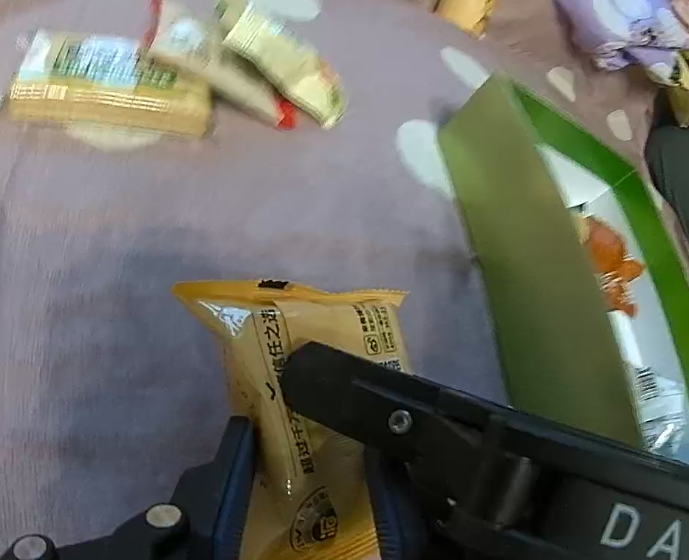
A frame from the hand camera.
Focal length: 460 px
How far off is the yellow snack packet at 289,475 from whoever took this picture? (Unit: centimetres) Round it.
Depth: 10 centimetres.
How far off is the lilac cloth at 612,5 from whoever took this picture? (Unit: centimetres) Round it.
Depth: 50 centimetres.
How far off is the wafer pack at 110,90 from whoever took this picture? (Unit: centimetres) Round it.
Depth: 17 centimetres.
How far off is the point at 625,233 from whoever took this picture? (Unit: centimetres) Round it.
Depth: 36 centimetres.
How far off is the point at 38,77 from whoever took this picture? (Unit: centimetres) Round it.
Depth: 16 centimetres.
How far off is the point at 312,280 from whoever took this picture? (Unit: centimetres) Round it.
Depth: 20 centimetres.
